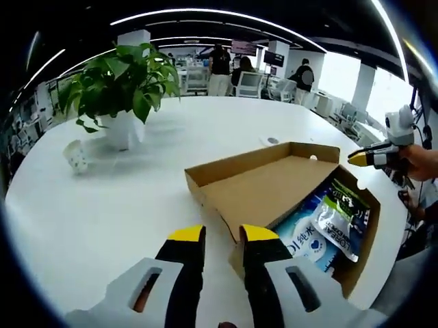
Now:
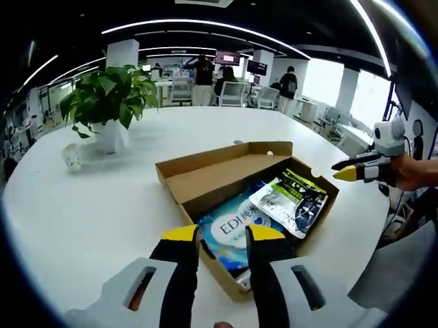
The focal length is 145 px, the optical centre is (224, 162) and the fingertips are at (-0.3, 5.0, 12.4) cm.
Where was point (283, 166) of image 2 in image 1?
[332, 176]
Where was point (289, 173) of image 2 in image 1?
[338, 185]
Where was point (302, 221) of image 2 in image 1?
[355, 241]
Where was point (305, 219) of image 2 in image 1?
[356, 239]
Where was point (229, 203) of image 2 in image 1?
[284, 225]
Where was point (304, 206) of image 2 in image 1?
[354, 224]
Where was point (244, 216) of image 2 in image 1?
[301, 240]
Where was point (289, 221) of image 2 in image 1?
[345, 243]
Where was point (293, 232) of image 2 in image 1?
[349, 256]
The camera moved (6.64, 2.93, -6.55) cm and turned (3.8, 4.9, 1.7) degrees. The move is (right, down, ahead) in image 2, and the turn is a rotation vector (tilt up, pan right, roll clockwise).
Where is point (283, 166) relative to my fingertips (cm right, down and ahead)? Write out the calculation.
In image 1: (332, 176)
Lens distortion: too large to triangulate
Depth by eye ≈ 32.5 cm
Right of the camera ≈ 14.1 cm
Down from the camera ≈ 0.8 cm
From the fingertips = (right, down, depth) - fingertips = (14.1, 0.8, 32.5) - (-0.3, 5.0, 12.4) = (14.4, -4.2, 20.1) cm
Between the fingers? no
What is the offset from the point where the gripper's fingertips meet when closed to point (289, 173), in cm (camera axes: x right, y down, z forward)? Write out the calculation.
In image 1: (338, 185)
Lens distortion: too large to triangulate
Depth by eye ≈ 31.6 cm
Right of the camera ≈ 15.4 cm
Down from the camera ≈ 2.6 cm
From the fingertips = (right, down, depth) - fingertips = (15.4, 2.6, 31.6) - (-0.3, 5.0, 12.4) = (15.7, -2.4, 19.2) cm
Between the fingers? no
